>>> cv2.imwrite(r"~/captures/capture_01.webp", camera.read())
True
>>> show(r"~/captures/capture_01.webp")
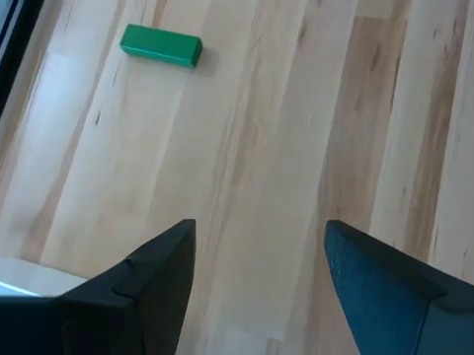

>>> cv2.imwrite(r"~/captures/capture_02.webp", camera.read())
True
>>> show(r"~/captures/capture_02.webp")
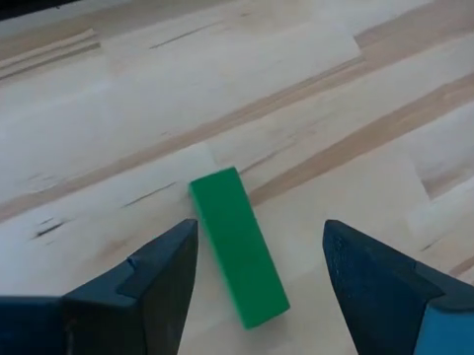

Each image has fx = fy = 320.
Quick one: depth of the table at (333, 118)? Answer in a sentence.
Its depth is about 19.0 cm.
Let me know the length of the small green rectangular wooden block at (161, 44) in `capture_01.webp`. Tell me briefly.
Maybe 7.8 cm.
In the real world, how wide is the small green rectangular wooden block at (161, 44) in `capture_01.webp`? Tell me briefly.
2.8 cm
